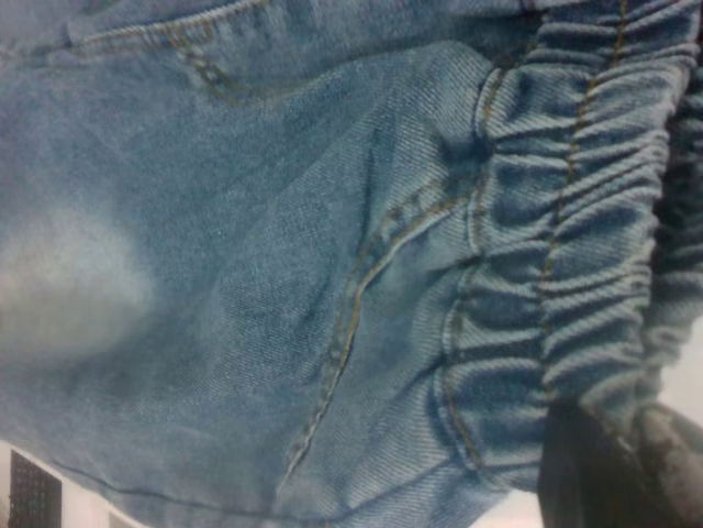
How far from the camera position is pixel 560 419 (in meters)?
0.117

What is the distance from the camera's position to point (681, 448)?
10.9 cm

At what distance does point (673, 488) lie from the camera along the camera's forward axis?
0.110 m

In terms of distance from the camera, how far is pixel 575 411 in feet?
0.385

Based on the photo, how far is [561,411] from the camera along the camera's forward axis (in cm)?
11.9

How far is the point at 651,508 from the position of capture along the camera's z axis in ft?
0.294

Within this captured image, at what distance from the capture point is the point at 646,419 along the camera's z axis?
0.390ft

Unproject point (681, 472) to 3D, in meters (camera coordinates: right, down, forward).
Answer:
(0.054, 0.033, 0.108)

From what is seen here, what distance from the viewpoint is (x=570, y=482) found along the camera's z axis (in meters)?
0.100

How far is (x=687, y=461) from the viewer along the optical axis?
0.107m
